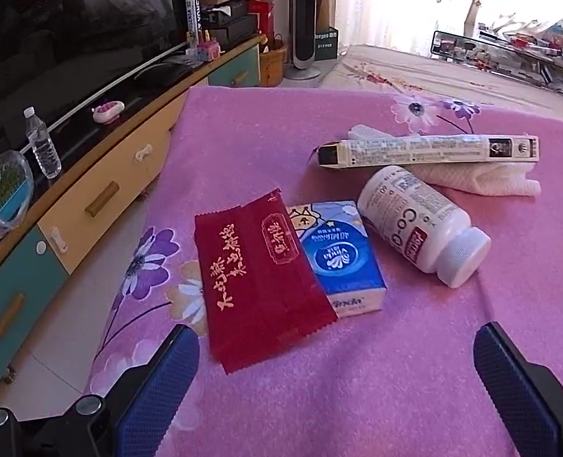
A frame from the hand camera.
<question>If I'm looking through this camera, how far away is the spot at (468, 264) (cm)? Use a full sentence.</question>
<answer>Relative to the camera, the spot at (468, 264) sits at a depth of 18.6 centimetres.</answer>
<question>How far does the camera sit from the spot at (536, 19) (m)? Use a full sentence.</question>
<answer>In camera coordinates, the spot at (536, 19) has a depth of 1.826 metres.</answer>
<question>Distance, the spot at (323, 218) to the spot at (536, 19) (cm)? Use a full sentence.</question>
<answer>The segment joining the spot at (323, 218) and the spot at (536, 19) has a length of 285.2 centimetres.</answer>
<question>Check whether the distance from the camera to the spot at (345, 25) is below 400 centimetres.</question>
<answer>Yep</answer>
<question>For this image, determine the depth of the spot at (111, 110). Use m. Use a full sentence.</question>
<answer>From where the picture was taken, the spot at (111, 110) is about 1.128 metres away.</answer>
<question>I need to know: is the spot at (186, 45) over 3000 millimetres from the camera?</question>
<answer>Nope</answer>
